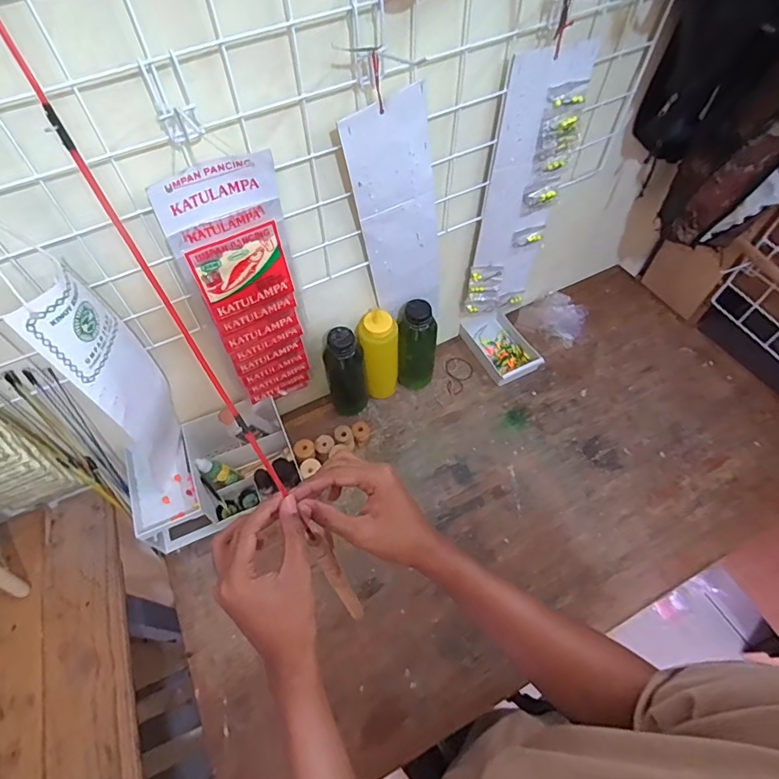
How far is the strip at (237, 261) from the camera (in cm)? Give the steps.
Endpoints: (207, 164), (255, 403)
Physical size ≈ 30.2 cm
Apparent size = √((255 - 207)² + (403 - 164)²) = 244 px
Focal length ≈ 470 px
Depth = focal length × physical size / apparent size = 470 × 30.2 / 244 = 58.2 cm
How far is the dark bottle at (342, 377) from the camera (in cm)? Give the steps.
Endpoints: (337, 326), (355, 416)
Physical size ≈ 14.7 cm
Apparent size = √((355 - 337)² + (416 - 326)²) = 92 px
Depth = focal length × physical size / apparent size = 470 × 14.7 / 92 = 75.1 cm
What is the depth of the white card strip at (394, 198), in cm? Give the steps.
Endpoints: (375, 104), (395, 315)
Physical size ≈ 27.2 cm
Apparent size = √((395 - 375)² + (315 - 104)²) = 212 px
Depth = focal length × physical size / apparent size = 470 × 27.2 / 212 = 60.3 cm
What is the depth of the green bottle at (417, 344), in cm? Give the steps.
Endpoints: (417, 299), (418, 390)
Physical size ≈ 15.1 cm
Apparent size = √((418 - 417)² + (390 - 299)²) = 91 px
Depth = focal length × physical size / apparent size = 470 × 15.1 / 91 = 78.0 cm
